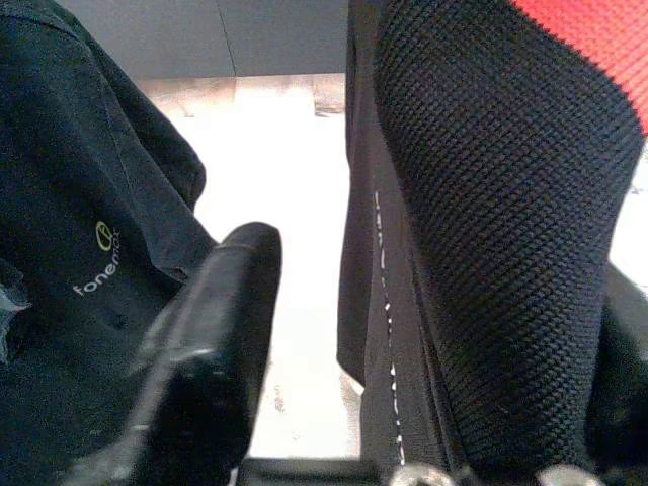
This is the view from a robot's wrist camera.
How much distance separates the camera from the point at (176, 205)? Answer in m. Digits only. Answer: 0.372
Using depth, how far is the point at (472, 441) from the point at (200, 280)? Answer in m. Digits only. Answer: 0.051
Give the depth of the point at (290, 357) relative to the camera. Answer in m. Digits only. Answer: 0.819
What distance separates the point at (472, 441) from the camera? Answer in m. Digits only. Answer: 0.063
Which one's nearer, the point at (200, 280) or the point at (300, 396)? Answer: point at (200, 280)
